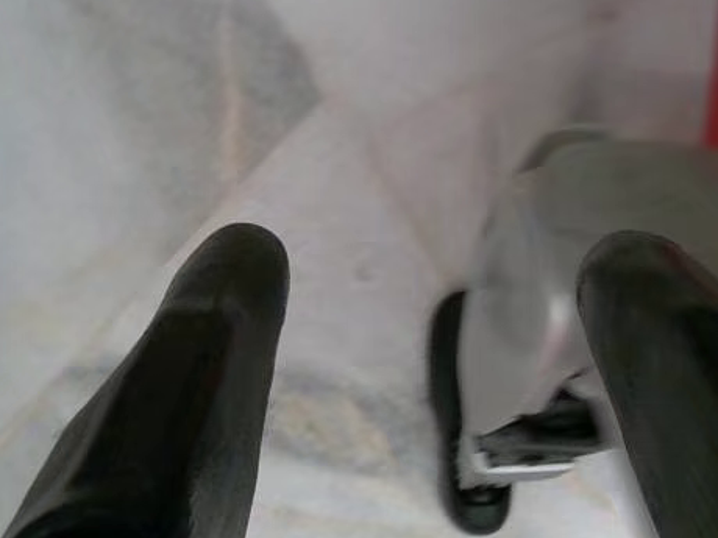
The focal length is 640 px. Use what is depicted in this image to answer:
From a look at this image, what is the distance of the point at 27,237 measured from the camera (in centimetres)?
57.7

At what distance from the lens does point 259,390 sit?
0.294 ft

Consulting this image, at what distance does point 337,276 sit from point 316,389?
3.95 inches

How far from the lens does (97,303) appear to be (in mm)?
574

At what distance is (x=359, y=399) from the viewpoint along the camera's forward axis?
559 mm

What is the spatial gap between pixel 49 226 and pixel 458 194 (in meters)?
0.37

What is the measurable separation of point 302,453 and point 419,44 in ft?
1.23

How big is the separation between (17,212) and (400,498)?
16.74 inches

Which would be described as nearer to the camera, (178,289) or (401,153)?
(178,289)

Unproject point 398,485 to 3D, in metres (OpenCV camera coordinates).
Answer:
(0.035, 0.189, 0.557)

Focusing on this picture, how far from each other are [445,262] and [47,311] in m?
0.36

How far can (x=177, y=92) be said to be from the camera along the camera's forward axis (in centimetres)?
56.6

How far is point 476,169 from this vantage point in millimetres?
550

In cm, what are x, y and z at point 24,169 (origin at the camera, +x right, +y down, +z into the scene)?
(-30.2, -9.1, 57.7)

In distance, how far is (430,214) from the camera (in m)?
0.55

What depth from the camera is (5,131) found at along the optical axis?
0.58 m

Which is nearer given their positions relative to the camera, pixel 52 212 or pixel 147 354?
pixel 147 354

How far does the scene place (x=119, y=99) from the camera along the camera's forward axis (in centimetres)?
57.0

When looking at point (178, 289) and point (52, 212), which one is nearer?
point (178, 289)

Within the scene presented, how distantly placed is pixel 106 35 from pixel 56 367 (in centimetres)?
30.2

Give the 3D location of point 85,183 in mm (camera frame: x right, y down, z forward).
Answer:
(-246, -78, 573)
